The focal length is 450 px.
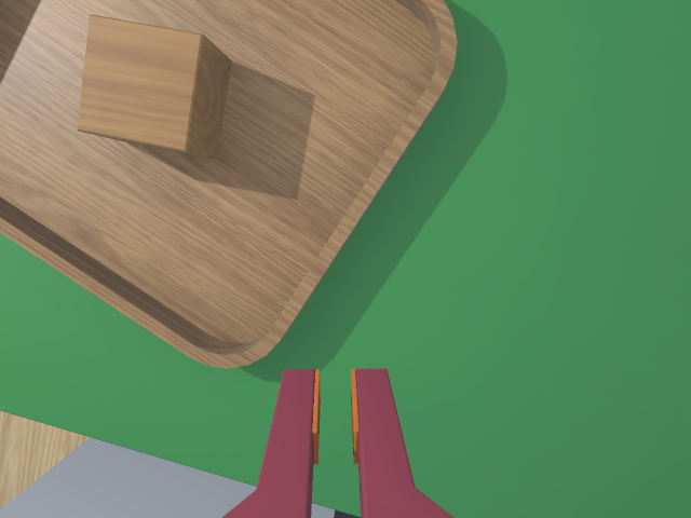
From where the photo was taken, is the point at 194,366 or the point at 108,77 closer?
the point at 108,77

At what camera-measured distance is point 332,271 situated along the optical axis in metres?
0.267

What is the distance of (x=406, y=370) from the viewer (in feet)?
0.889

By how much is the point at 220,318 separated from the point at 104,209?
96mm

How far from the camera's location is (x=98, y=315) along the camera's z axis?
28.4 cm

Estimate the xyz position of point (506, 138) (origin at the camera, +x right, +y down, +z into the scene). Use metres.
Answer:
(0.089, -0.067, 0.250)

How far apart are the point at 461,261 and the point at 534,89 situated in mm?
102

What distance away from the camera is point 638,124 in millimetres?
243

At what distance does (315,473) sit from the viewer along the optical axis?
0.932 ft

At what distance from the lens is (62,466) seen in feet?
2.146

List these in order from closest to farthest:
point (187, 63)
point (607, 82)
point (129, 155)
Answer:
point (187, 63)
point (607, 82)
point (129, 155)

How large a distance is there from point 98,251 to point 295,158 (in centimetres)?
13.4

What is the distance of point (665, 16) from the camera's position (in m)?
0.236

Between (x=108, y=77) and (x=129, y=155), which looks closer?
(x=108, y=77)

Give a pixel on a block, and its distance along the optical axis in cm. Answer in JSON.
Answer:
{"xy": [153, 86], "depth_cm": 21.7}

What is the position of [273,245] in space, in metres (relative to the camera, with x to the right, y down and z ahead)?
(-0.042, -0.008, 0.265)

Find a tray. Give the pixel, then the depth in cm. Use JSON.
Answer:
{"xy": [267, 176], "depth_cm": 26.1}

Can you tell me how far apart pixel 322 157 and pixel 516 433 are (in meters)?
0.200

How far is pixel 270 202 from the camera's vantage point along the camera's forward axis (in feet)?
0.861
